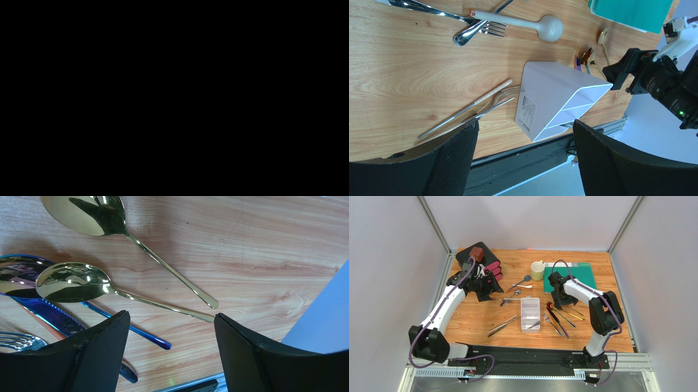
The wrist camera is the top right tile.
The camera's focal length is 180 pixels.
How big is the sideways gap from the hand to the tray seen at (545, 94), and which way? (Unit: centimetres)
right 3.3

What's the along-axis gap between the gripper tips and the tray seen at (545, 94)? (Unit: centimetres) Just the number.
11.9

